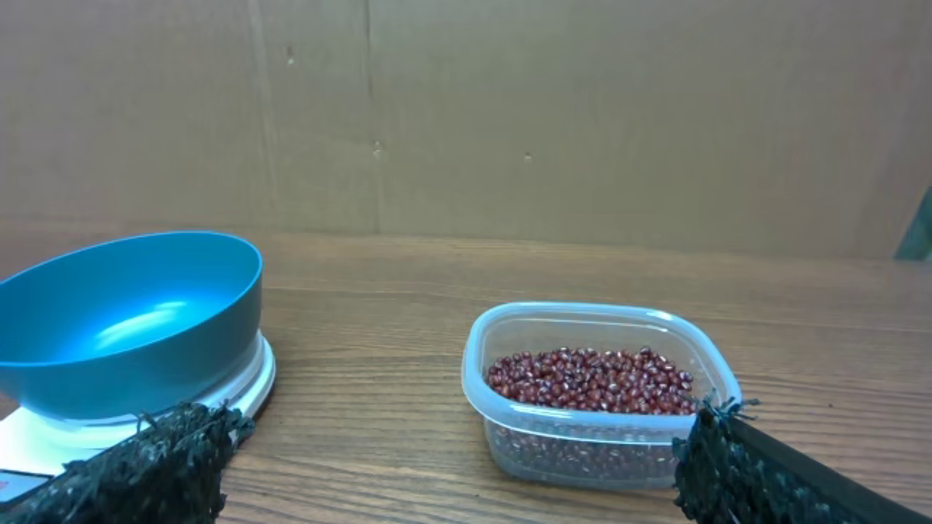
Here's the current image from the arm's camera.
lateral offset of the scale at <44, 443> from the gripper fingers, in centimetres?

Left 26.2 cm.

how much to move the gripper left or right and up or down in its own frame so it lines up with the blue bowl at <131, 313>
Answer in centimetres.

Left 26.4 cm and down 12.3 cm.

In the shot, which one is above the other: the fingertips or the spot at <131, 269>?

The spot at <131, 269>.

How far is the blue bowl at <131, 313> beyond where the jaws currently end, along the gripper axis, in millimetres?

248 mm.

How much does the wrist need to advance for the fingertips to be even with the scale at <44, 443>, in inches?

5.7 in.

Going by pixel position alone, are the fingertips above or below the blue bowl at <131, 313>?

Below.

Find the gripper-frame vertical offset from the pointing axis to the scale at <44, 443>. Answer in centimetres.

Down 15.5 cm.

